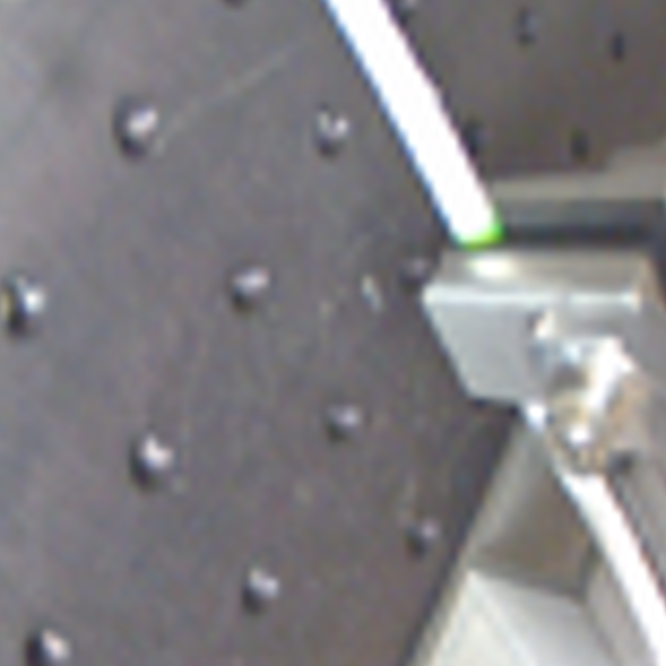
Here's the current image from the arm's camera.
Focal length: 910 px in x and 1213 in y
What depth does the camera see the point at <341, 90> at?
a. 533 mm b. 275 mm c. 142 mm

c

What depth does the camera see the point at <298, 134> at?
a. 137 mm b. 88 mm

a

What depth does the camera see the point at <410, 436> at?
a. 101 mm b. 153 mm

b

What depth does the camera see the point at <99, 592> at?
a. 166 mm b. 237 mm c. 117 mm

c

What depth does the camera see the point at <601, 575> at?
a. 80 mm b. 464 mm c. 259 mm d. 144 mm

d

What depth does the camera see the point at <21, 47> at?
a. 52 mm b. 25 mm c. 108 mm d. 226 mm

c

